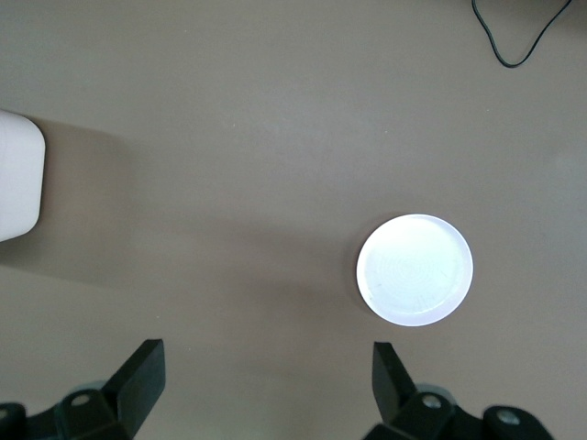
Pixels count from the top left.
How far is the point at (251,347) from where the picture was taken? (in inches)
Looks like 24.3 in.
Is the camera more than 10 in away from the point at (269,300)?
Yes.
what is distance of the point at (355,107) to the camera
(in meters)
Roughly 0.559 m.
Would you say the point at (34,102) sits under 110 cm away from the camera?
Yes.
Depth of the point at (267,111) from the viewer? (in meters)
About 0.564 m.
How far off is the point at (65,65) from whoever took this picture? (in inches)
That's 22.2 in.
